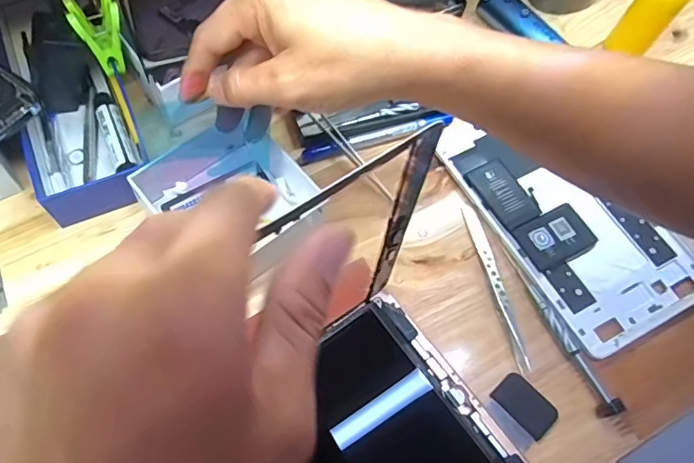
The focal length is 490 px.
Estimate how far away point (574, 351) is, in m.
0.336
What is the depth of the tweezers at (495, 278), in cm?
35.9
